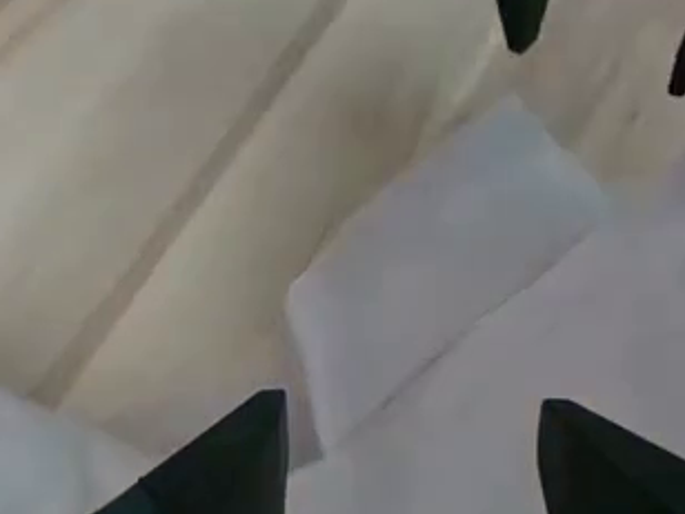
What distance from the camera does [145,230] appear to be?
0.203 metres

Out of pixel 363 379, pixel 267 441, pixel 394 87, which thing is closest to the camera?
pixel 267 441

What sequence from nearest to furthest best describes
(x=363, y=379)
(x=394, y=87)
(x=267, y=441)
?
1. (x=267, y=441)
2. (x=363, y=379)
3. (x=394, y=87)

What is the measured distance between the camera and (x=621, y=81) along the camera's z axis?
0.240 metres

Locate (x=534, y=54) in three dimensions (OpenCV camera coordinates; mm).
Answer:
(63, -66, 239)

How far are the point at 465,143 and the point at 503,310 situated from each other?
54mm

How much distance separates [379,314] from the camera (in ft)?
0.667

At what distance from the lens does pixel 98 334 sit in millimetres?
192

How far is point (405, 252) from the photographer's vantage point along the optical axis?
210 millimetres

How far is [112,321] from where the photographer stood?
193mm

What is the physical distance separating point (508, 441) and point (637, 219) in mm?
83

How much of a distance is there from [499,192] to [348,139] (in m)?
0.049

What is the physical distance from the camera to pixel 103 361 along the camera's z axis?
0.190 m

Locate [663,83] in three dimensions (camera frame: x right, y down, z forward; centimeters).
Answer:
(10.7, -5.8, 24.1)

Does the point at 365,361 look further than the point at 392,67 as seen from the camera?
No

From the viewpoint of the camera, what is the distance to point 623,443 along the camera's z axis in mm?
86

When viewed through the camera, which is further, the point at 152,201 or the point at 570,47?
the point at 570,47

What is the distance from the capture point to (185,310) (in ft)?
0.646

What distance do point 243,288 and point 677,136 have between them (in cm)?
14.9

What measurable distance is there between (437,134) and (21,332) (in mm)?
133

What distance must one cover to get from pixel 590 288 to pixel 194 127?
0.127 m

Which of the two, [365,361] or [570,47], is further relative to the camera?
[570,47]

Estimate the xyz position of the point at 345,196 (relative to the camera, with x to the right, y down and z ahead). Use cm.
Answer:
(0.1, -1.7, 21.4)
